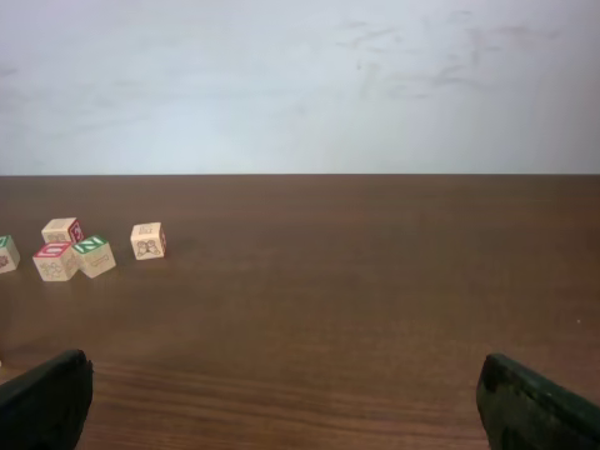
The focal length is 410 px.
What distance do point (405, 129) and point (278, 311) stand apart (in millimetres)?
351

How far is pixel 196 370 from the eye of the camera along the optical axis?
308 mm

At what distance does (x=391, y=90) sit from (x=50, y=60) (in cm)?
50.1

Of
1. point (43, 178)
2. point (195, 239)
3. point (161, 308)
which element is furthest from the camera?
point (43, 178)

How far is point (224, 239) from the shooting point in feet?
1.56

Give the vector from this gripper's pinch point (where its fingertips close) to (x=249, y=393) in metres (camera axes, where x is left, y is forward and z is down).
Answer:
(0.032, 0.195, 0.086)

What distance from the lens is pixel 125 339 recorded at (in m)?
0.34

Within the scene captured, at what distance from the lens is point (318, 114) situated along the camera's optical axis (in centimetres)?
58.5

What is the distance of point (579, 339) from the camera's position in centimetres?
32.5

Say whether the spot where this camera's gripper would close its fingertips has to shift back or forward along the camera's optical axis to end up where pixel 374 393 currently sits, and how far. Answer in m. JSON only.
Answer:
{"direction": "forward", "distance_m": 0.193}

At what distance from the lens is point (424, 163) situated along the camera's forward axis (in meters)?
0.61

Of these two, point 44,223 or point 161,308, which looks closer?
point 161,308

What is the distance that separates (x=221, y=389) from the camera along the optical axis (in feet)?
0.96

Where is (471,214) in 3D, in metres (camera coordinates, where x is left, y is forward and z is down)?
(-0.210, 0.504, -0.013)

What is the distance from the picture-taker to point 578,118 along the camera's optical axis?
555mm

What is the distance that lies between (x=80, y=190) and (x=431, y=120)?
538mm

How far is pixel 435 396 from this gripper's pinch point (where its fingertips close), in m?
0.23

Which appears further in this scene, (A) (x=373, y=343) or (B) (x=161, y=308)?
(B) (x=161, y=308)

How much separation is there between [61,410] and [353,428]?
0.22m

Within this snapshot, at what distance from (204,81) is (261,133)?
0.11 m

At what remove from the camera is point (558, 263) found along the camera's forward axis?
1.353 ft

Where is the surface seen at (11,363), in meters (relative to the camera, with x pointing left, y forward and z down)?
(0.236, 0.320, 0.113)

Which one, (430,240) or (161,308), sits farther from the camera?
(430,240)

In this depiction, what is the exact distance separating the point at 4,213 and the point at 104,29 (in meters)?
0.30

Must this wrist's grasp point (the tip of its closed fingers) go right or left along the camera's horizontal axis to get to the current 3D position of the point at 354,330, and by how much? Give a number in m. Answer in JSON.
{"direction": "right", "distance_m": 0.049}

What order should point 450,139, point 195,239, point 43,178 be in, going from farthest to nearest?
point 43,178 > point 450,139 > point 195,239

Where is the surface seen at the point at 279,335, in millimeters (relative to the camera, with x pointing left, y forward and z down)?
(17, 339, 92)
